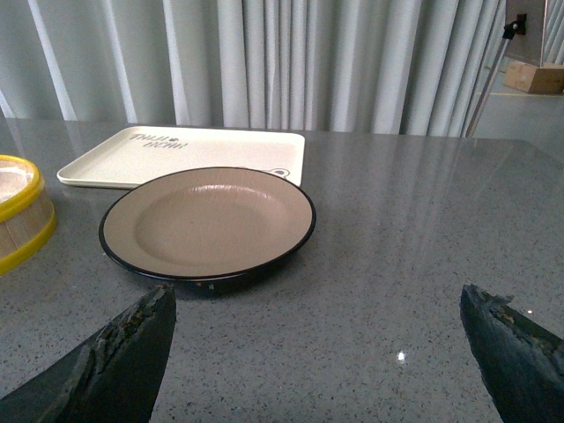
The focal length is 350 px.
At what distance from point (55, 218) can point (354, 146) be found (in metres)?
0.529

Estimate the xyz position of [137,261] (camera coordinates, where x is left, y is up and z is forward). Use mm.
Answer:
(132, -41, 317)

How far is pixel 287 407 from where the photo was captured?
0.242m

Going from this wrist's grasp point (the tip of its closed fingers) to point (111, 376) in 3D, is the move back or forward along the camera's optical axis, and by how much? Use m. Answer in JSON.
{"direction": "back", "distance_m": 0.030}

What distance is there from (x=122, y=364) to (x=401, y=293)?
0.310 m

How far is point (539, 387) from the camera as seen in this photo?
7.2 cm

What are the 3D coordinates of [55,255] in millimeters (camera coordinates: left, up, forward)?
(252, -44, 388)

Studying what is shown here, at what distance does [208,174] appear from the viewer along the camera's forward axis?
46.3 cm

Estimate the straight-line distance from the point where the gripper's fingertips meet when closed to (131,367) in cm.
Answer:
4.9

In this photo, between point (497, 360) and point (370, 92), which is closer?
point (497, 360)

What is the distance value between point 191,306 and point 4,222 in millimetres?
209

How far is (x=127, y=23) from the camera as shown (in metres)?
0.711

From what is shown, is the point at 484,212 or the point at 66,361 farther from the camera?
the point at 484,212

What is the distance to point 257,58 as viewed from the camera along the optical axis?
0.708 metres

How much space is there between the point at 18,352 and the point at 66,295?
0.064m

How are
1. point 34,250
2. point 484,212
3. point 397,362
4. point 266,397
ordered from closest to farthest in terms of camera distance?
point 266,397 < point 397,362 < point 34,250 < point 484,212

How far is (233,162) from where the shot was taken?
0.622 m

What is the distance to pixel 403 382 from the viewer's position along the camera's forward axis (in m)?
0.259

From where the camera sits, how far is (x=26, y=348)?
0.282 m

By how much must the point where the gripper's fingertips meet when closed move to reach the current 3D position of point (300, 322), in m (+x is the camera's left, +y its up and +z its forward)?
(-0.009, -0.072, 0.207)

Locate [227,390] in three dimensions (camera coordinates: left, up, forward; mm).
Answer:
(39, -126, 252)

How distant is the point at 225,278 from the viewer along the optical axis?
0.294 meters

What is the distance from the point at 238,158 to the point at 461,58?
478 millimetres

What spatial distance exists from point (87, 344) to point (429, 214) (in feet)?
1.549

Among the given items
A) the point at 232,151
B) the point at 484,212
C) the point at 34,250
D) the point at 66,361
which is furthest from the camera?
the point at 232,151

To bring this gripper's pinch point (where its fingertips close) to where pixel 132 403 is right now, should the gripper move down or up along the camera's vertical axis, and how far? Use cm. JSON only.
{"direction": "down", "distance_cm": 2.0}

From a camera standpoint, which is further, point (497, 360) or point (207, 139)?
point (207, 139)
